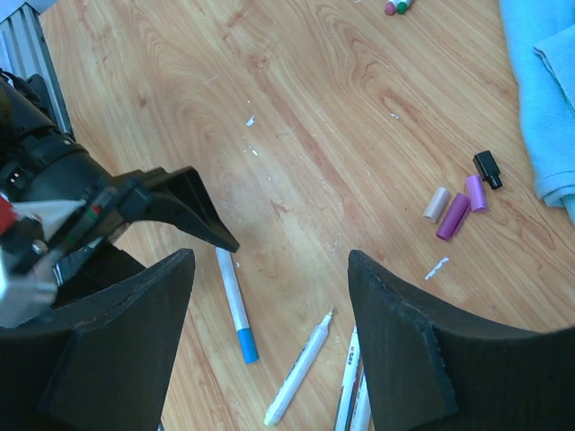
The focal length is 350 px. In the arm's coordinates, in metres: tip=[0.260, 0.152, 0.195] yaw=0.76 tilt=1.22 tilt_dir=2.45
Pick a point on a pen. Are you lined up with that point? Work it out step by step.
Pen: pixel (292, 382)
Going straight down, the gripper lands at: (335, 299)
Offset right in the picture ≈ -0.039 m
Offset up in the picture ≈ -0.070 m
Picture right, in the arm's axes = (cos(yaw), sin(yaw)) = (cos(0.76), sin(0.76)) = (0.725, 0.689)
Picture up, in the arm's axes = (-sin(yaw), cos(yaw)) = (-0.689, 0.725)
Move = offset right × picture right + offset up × picture up = -0.039 × (0.725, 0.689) + (-0.070) × (-0.689, 0.725) = (0.020, -0.078) m
New position = tip + move = (0.260, 0.152) + (0.020, -0.078) = (0.280, 0.074) m
Length of the move = √(0.020² + (-0.078)²) = 0.081 m
Lined up (within 0.02 m)? 0.081 ≥ 0.02, so no
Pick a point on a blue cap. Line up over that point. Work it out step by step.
Blue cap: pixel (244, 334)
Going straight down, the gripper lands at: (335, 299)
Offset right in the picture ≈ -0.085 m
Offset up in the picture ≈ -0.031 m
Picture right, in the arm's axes = (cos(yaw), sin(yaw)) = (cos(0.76), sin(0.76)) = (0.725, 0.689)
Picture up, in the arm's axes = (-sin(yaw), cos(yaw)) = (-0.689, 0.725)
Move = offset right × picture right + offset up × picture up = -0.085 × (0.725, 0.689) + (-0.031) × (-0.689, 0.725) = (-0.040, -0.081) m
New position = tip + move = (0.260, 0.152) + (-0.040, -0.081) = (0.220, 0.071) m
Length of the move = √((-0.040)² + (-0.081)²) = 0.090 m
Already lined up (within 0.02 m)? 0.090 ≥ 0.02, so no
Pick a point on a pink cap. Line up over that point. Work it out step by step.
Pink cap: pixel (473, 186)
Going straight down, the gripper lands at: (335, 299)
Offset right in the picture ≈ 0.126 m
Offset up in the picture ≈ 0.090 m
Picture right, in the arm's axes = (cos(yaw), sin(yaw)) = (cos(0.76), sin(0.76)) = (0.725, 0.689)
Picture up, in the arm's axes = (-sin(yaw), cos(yaw)) = (-0.689, 0.725)
Move = offset right × picture right + offset up × picture up = 0.126 × (0.725, 0.689) + 0.090 × (-0.689, 0.725) = (0.029, 0.152) m
New position = tip + move = (0.260, 0.152) + (0.029, 0.152) = (0.289, 0.304) m
Length of the move = √(0.029² + 0.152²) = 0.155 m
Already lined up (within 0.02 m)? 0.155 ≥ 0.02, so no
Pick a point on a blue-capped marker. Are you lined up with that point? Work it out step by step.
Blue-capped marker: pixel (230, 287)
Going straight down, the gripper lands at: (335, 299)
Offset right in the picture ≈ -0.102 m
Offset up in the picture ≈ 0.013 m
Picture right, in the arm's axes = (cos(yaw), sin(yaw)) = (cos(0.76), sin(0.76)) = (0.725, 0.689)
Picture up, in the arm's axes = (-sin(yaw), cos(yaw)) = (-0.689, 0.725)
Move = offset right × picture right + offset up × picture up = -0.102 × (0.725, 0.689) + 0.013 × (-0.689, 0.725) = (-0.083, -0.061) m
New position = tip + move = (0.260, 0.152) + (-0.083, -0.061) = (0.177, 0.091) m
Length of the move = √((-0.083)² + (-0.061)²) = 0.103 m
Lined up (within 0.02 m)? 0.103 ≥ 0.02, so no
